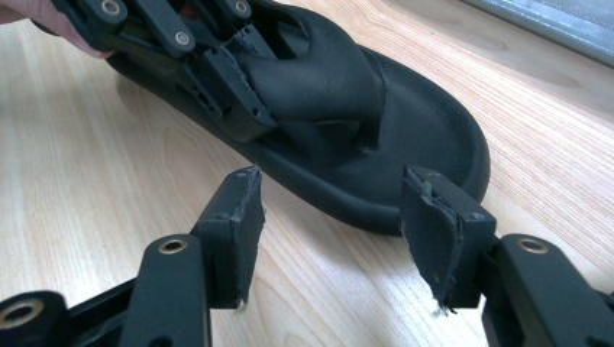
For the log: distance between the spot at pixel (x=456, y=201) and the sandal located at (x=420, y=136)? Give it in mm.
roughly 95 millimeters
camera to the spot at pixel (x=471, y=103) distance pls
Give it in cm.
roughly 20 centimeters
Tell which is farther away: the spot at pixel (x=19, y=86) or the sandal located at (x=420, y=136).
the spot at pixel (x=19, y=86)
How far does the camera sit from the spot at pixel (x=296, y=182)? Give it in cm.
roughly 16 centimeters
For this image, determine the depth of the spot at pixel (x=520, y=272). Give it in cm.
roughly 6 centimeters
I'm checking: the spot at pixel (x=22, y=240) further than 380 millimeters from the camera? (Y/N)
N
